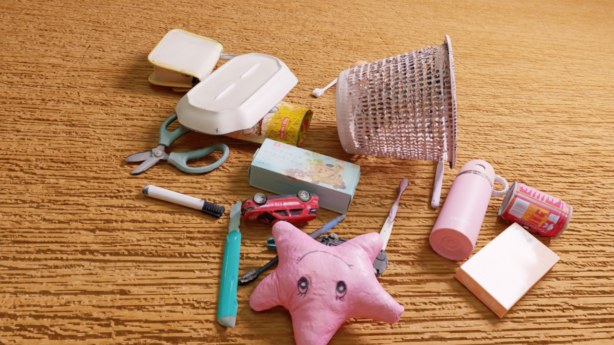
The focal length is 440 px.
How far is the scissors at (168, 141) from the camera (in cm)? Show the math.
Edge pixels: (127, 157), (228, 155)
Real size across the line of sight ≈ 17.5 cm
Apparent size = √((228 - 127)² + (157 - 155)²) = 101 px
Distance = focal length × real size / apparent size = 440 × 17.5 / 101 = 76.2 cm
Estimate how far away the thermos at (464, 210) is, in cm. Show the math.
Edge pixels: (491, 165), (440, 255)
Real size across the line of sight ≈ 16.9 cm
Apparent size = √((491 - 440)² + (255 - 165)²) = 103 px
Distance = focal length × real size / apparent size = 440 × 16.9 / 103 = 72.2 cm
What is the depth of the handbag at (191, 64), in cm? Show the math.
Edge pixels: (147, 55), (235, 55)
Real size across the line of sight ≈ 18.4 cm
Apparent size = 235 - 147 = 88 px
Distance = focal length × real size / apparent size = 440 × 18.4 / 88 = 92.0 cm
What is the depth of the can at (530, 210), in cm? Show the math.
Edge pixels: (504, 197), (567, 225)
Real size across the line of sight ≈ 11.4 cm
Apparent size = √((567 - 504)² + (225 - 197)²) = 69 px
Distance = focal length × real size / apparent size = 440 × 11.4 / 69 = 72.7 cm
